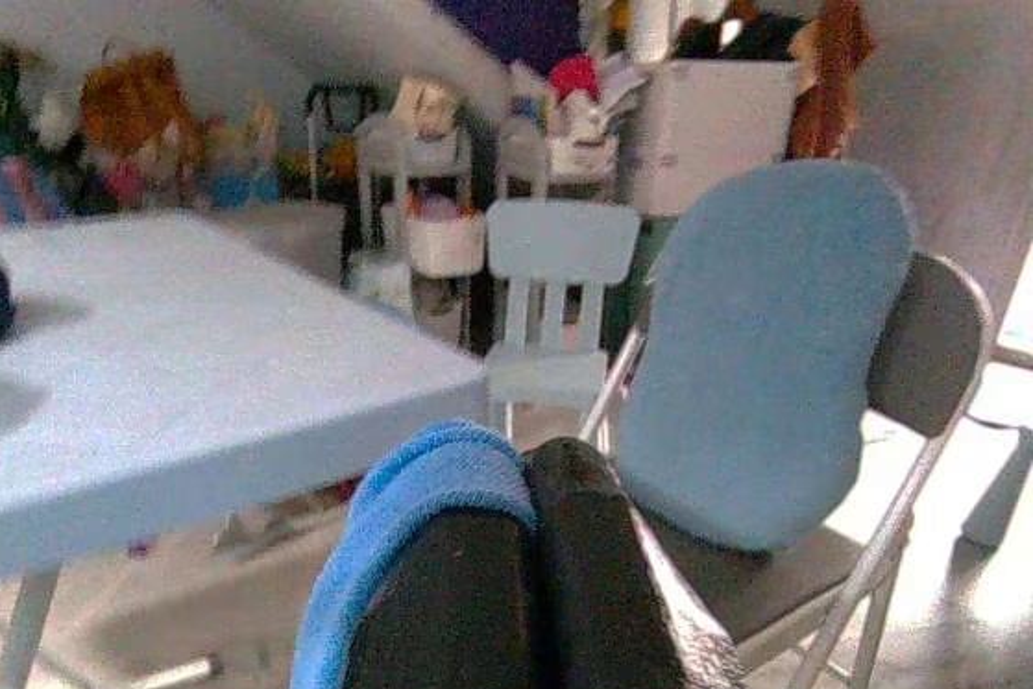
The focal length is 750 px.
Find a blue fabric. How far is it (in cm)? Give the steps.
Pixel: (780, 272)
Opposite edges: (713, 541), (808, 161)
Size in pixels = sqrt((808 - 713)^2 + (541 - 161)^2) = 392 px
Real size: about 45.0 cm
Distance = focal length * real size / size in pixels = 750 * 45.0 / 392 = 86.1 cm
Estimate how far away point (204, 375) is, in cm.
47.9
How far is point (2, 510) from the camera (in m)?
0.33
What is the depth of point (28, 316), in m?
0.59
